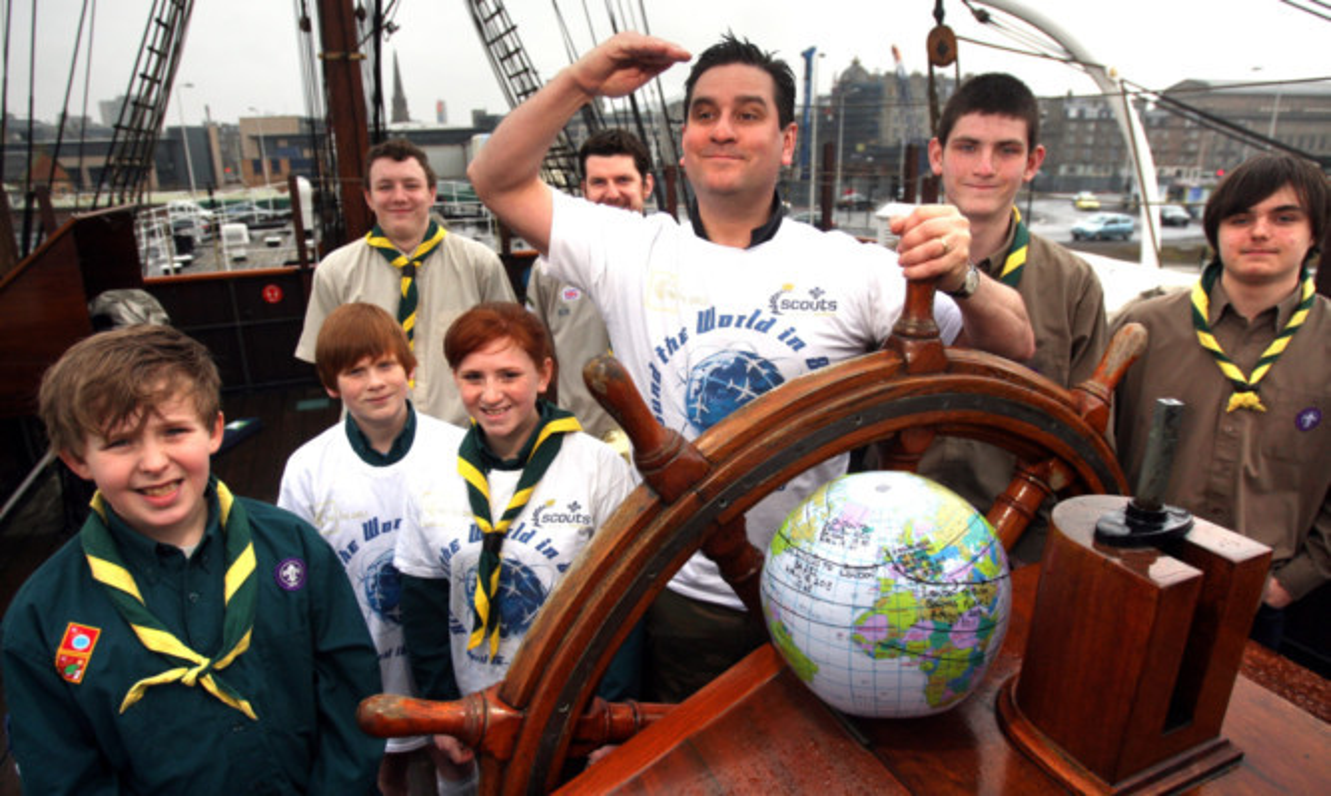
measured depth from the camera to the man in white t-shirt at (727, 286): 1.28 meters
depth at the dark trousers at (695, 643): 1.37 meters
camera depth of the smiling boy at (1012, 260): 1.57 meters
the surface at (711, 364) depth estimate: 1.26 meters
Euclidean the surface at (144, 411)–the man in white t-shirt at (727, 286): 0.76 meters
